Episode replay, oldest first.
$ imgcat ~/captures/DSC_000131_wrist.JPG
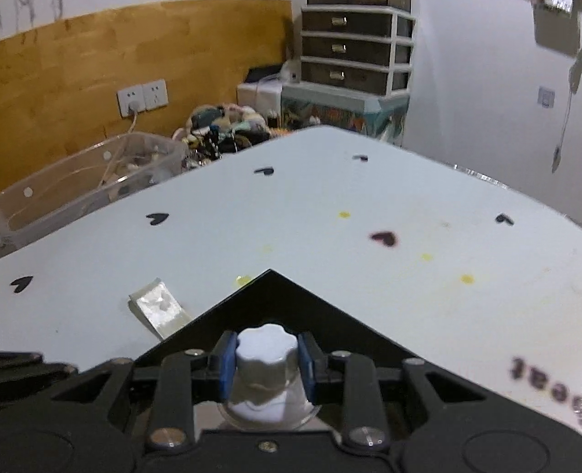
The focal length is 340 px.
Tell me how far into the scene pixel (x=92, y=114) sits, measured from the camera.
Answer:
85.3 cm
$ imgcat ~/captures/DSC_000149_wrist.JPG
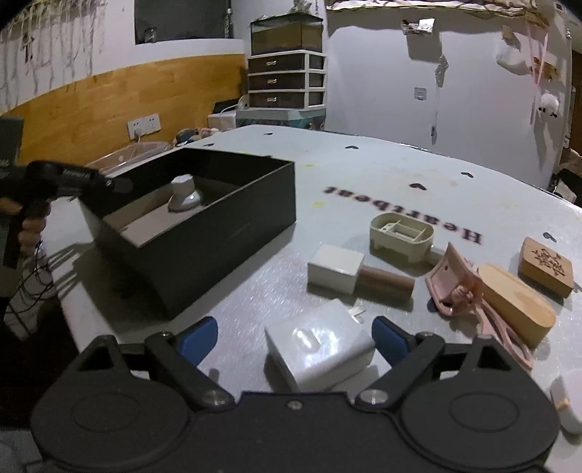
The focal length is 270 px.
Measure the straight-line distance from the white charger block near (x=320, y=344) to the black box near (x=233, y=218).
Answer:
12.7 cm
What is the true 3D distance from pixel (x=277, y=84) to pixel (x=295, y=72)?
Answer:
12.2 cm
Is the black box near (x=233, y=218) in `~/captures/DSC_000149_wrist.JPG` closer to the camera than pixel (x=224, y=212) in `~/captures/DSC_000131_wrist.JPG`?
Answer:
yes
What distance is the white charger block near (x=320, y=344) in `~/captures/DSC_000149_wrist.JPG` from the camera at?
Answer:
14.4 cm
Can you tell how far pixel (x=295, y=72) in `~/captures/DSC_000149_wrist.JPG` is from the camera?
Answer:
100.9 cm
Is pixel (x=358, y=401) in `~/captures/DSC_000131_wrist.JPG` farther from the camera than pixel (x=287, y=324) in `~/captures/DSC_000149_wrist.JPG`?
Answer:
no
